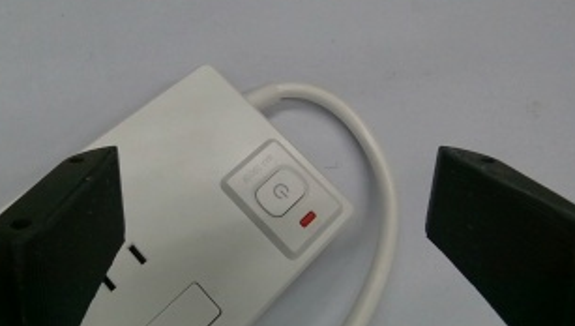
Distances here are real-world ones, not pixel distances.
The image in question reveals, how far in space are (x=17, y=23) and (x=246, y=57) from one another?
4.27 inches

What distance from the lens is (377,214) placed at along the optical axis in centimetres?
18.1

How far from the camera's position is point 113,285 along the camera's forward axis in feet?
0.414

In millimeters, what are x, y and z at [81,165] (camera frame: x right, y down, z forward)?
(-45, 1, 84)

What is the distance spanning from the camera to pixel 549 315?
0.076 m

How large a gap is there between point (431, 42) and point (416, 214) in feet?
0.323

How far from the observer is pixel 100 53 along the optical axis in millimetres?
182

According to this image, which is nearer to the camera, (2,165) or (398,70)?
(2,165)

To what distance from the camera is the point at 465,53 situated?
0.228 metres

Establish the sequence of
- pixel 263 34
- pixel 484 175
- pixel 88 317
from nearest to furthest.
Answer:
pixel 484 175
pixel 88 317
pixel 263 34

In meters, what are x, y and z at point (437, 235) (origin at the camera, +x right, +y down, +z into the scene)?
(0.036, 0.018, 0.103)

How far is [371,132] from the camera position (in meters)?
0.187

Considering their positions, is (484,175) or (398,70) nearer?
(484,175)

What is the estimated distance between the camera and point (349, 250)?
17.3cm

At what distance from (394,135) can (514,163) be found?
0.061 m

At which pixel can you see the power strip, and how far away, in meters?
(199, 251), 0.136 meters

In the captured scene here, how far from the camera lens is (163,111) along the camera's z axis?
0.153 m

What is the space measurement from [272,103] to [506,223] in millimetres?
119
